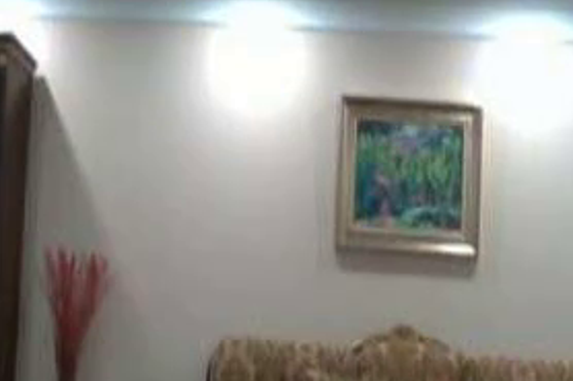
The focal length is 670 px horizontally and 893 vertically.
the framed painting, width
2.6 feet
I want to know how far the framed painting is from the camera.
12.3 feet
